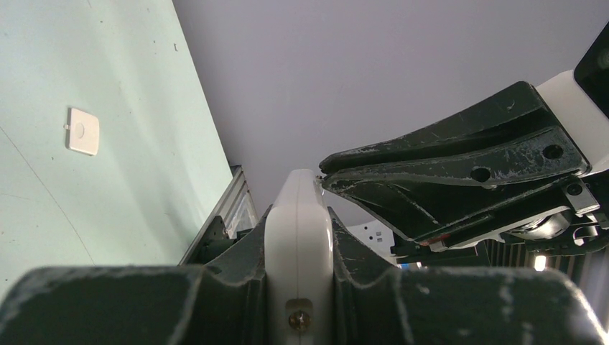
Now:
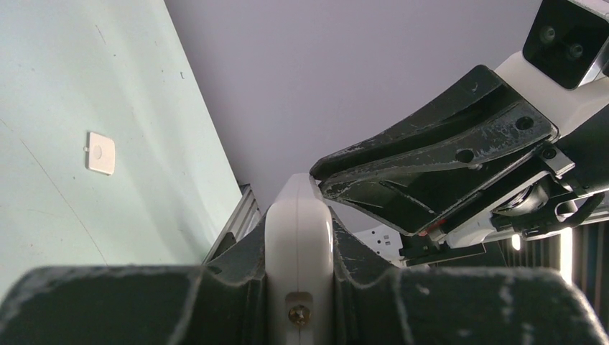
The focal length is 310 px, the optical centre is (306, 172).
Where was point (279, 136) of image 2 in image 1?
[274, 118]
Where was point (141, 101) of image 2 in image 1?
[130, 75]
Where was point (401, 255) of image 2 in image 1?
[392, 252]
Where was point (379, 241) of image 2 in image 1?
[371, 237]
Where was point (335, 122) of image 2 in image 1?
[333, 108]
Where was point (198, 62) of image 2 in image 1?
[193, 33]
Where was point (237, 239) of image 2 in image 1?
[226, 225]
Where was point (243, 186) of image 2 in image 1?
[234, 167]
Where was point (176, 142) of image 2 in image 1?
[166, 120]
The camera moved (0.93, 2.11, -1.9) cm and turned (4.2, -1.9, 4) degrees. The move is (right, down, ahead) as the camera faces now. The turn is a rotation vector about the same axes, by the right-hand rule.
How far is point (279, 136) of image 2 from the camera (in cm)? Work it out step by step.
In image 1: (274, 118)
Lens distortion: small
Without the rotation = (274, 118) rotated by (-4.2, 1.9, -4) degrees = (282, 143)
Disparity in y = 143 - 136 = 7 px, too small to triangulate
Depth by eye ~ 78.0 cm
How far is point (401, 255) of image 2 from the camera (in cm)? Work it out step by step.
In image 1: (392, 252)
Lens distortion: small
Without the rotation = (392, 252) rotated by (-4.2, 1.9, -4) degrees = (412, 271)
Disparity in y = 271 - 255 = 16 px
Pixels from centre = 271 - 172 = 99 px
Depth = (focal length * move down - pixels from centre * move ahead) / disparity = (310 * 2.11 - 99 * (-1.9)) / 16 = (654.1 - (-188.1)) / 16 = 842.2 / 16 = 52.6 cm
